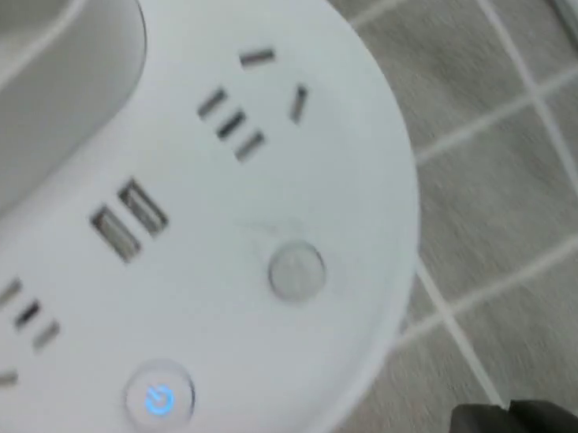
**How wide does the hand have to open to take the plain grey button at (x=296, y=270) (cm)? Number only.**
1.3

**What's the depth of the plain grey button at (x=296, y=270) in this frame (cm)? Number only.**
16.2

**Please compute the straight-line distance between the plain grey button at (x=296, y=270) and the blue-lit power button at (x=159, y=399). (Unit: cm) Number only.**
4.3

